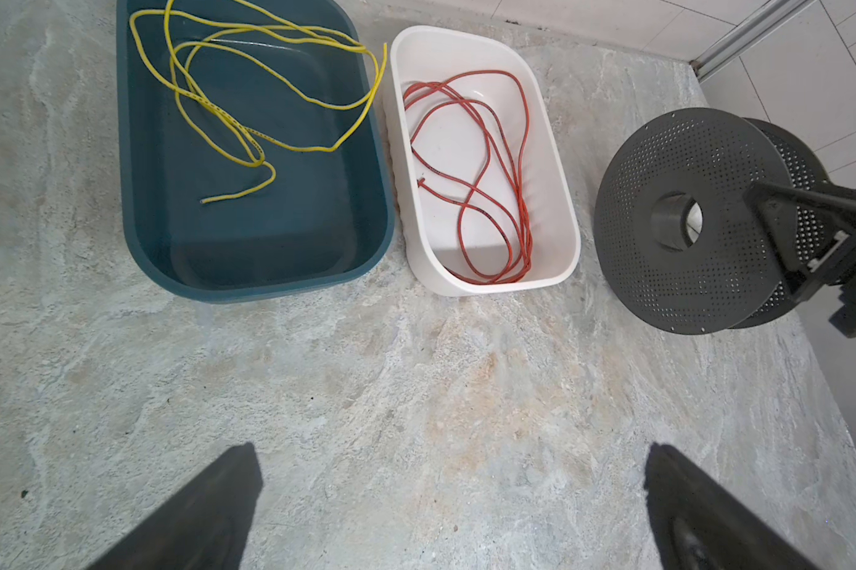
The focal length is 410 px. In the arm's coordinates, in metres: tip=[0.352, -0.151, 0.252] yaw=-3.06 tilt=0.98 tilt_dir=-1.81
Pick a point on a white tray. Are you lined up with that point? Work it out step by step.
White tray: pixel (554, 171)
Spot straight below the gripper: (300, 452)
Gap right in the image ≈ 0.199 m
Gap up in the image ≈ 0.231 m
Image right, in the arm's axes = (cos(yaw), sin(yaw)) = (cos(-3.06), sin(-3.06)) = (-0.997, -0.082)
Image up, in the arm's axes = (-sin(yaw), cos(yaw)) = (0.082, -0.997)
Move = gap right · image right + gap up · image up = 0.199 · (-0.997, -0.082) + 0.231 · (0.082, -0.997) = (-0.179, -0.247) m
Target = tip + move = (0.352, -0.151) + (-0.179, -0.247) = (0.173, -0.398) m
Length of the move = √((-0.179)² + (-0.247)²) = 0.305 m
Lined up (within 0.02 m)? 0.305 ≥ 0.02, so no
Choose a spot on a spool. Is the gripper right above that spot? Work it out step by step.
Spool: pixel (647, 252)
Spot straight below the gripper: (300, 452)
Gap right in the image ≈ 0.307 m
Gap up in the image ≈ 0.166 m
Image right, in the arm's axes = (cos(yaw), sin(yaw)) = (cos(-3.06), sin(-3.06)) = (-0.997, -0.082)
Image up, in the arm's axes = (-sin(yaw), cos(yaw)) = (0.082, -0.997)
Move = gap right · image right + gap up · image up = 0.307 · (-0.997, -0.082) + 0.166 · (0.082, -0.997) = (-0.292, -0.191) m
Target = tip + move = (0.352, -0.151) + (-0.292, -0.191) = (0.060, -0.342) m
Length of the move = √((-0.292)² + (-0.191)²) = 0.349 m
Lined up (within 0.02 m)? 0.349 ≥ 0.02, so no
